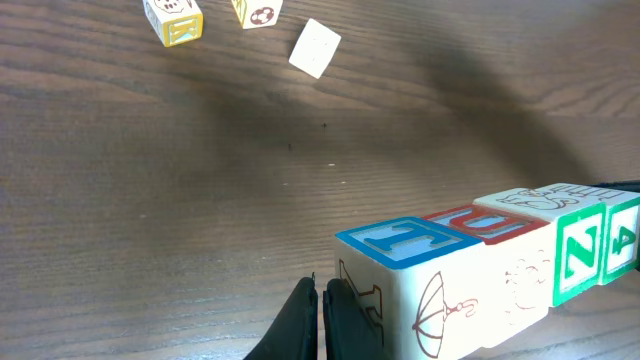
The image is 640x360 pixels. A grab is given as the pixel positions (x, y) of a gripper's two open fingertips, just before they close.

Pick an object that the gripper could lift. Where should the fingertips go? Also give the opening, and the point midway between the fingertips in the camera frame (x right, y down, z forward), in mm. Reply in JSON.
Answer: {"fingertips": [[284, 39], [336, 70]], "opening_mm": 52, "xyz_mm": [-11, -110, 283]}

